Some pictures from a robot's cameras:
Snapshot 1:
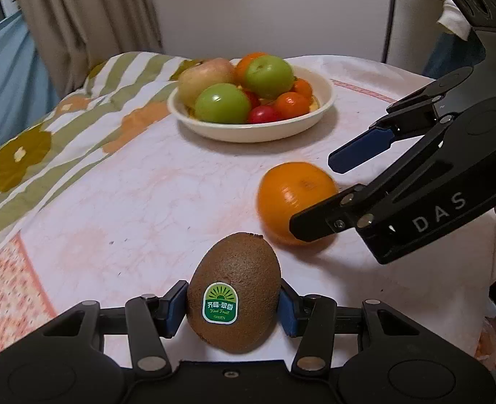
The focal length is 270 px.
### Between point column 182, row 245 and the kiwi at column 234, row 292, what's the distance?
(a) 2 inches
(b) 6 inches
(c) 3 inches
(c)

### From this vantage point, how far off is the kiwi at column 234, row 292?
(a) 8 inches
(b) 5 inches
(b)

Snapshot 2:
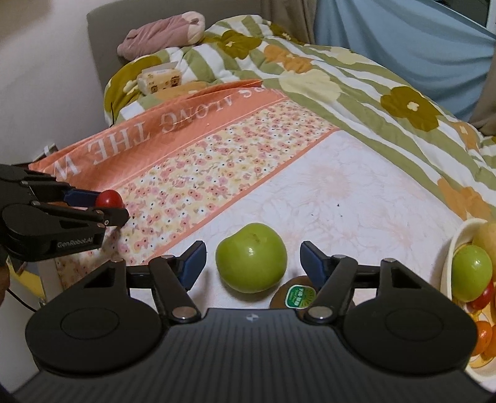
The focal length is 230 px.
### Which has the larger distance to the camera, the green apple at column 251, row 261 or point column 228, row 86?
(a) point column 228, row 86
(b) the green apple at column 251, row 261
(a)

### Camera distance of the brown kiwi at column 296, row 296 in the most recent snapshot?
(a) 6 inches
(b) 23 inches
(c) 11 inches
(a)

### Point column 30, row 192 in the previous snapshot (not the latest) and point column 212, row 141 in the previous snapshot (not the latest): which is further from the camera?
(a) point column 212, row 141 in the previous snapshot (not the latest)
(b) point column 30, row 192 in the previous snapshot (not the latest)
(b)

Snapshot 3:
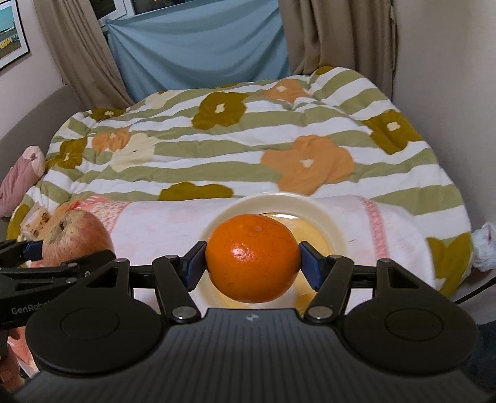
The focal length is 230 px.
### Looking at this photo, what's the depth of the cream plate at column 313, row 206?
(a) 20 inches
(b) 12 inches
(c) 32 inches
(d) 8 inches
(b)

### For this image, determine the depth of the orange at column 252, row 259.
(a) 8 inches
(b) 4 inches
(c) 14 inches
(b)

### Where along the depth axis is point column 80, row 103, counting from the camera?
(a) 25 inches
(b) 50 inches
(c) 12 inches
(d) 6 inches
(b)

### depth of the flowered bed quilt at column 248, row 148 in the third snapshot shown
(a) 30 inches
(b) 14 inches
(a)

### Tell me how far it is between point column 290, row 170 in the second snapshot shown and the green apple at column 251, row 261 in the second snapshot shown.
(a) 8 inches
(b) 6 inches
(b)

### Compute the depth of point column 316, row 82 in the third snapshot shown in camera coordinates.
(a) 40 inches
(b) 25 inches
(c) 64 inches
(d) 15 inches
(a)

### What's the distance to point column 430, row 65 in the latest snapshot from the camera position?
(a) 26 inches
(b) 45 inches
(a)

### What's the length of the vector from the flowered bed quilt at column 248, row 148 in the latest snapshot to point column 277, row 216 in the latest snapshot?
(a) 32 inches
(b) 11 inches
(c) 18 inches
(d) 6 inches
(c)

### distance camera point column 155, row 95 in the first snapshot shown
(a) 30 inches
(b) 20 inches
(a)

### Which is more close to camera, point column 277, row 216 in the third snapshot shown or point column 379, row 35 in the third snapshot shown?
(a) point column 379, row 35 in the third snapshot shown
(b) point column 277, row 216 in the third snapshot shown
(b)

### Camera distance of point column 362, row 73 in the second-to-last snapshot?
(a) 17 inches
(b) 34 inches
(b)

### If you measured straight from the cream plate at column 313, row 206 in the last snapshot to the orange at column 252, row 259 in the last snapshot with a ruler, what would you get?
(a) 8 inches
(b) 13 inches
(a)

